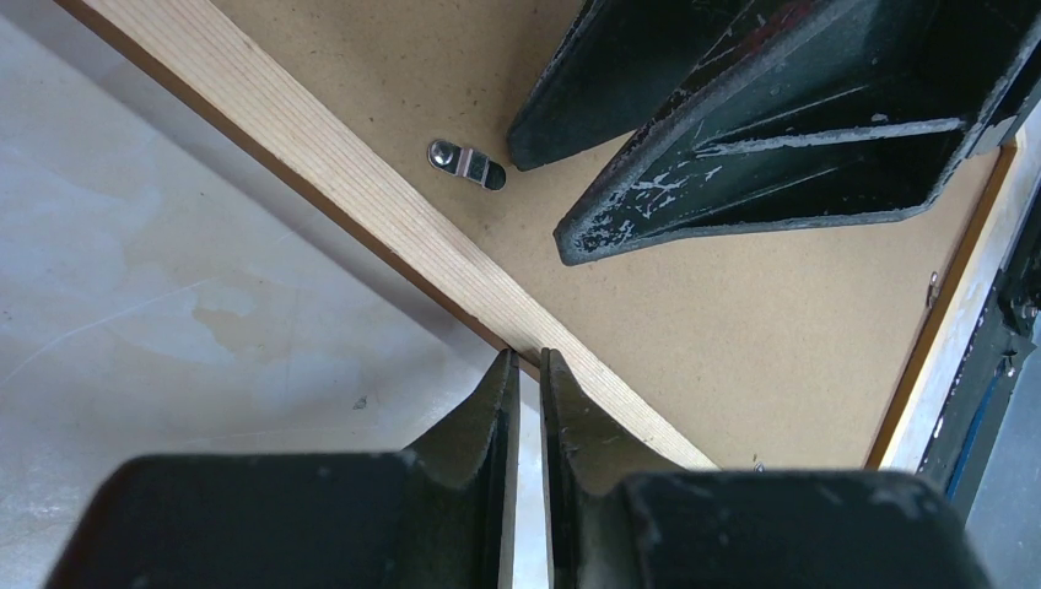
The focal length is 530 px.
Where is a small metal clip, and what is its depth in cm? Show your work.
Location: (464, 162)
Endpoints: (428, 148), (505, 178)
Size in pixels = √((505 − 428)² + (178 − 148)²) = 83 px
Physical size ≈ 2.3 cm
Depth = focal length × physical size ÷ size in pixels = 530 × 2.3 ÷ 83 = 14.7 cm
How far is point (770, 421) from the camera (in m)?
0.242
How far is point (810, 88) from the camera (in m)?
0.100
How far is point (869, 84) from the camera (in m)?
0.102
